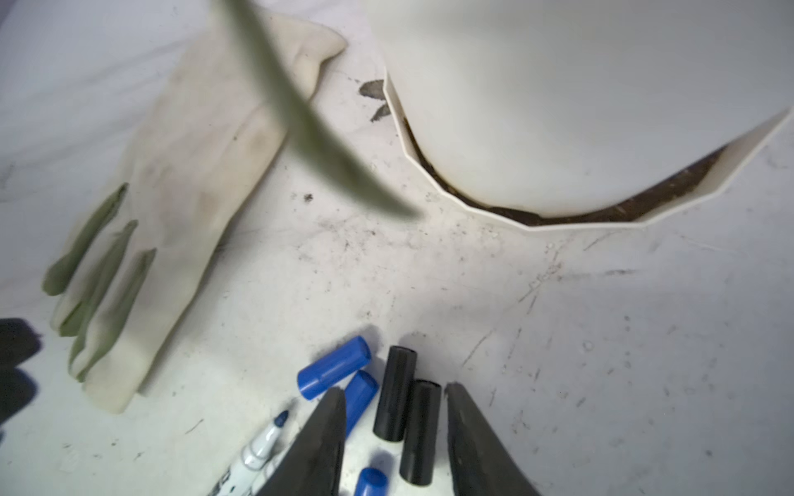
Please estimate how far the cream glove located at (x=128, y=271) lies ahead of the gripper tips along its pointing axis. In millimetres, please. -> 82 millimetres
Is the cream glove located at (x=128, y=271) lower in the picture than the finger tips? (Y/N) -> N
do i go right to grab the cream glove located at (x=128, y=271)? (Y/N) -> N
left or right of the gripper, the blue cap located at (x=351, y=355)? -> left
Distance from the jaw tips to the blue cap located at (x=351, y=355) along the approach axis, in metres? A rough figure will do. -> 0.03 metres
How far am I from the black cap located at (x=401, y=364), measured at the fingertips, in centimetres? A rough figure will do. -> 3 centimetres
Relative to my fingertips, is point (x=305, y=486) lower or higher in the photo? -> lower
